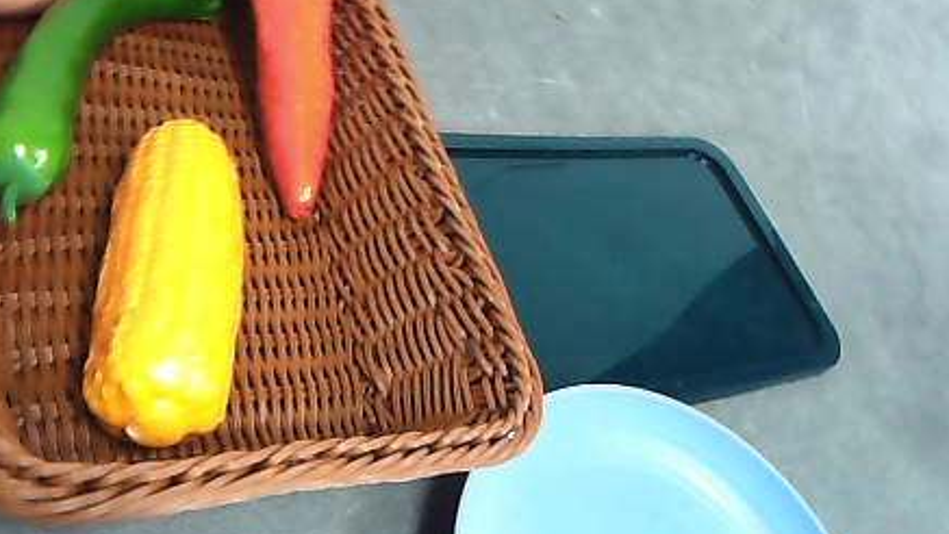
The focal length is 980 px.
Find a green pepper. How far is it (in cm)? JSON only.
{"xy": [55, 77], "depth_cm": 36.0}
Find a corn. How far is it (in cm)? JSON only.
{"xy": [172, 276], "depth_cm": 31.6}
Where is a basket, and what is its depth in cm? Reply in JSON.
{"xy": [391, 304], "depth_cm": 39.1}
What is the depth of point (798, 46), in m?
0.754
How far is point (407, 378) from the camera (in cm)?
38.0
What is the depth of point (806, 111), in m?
0.705
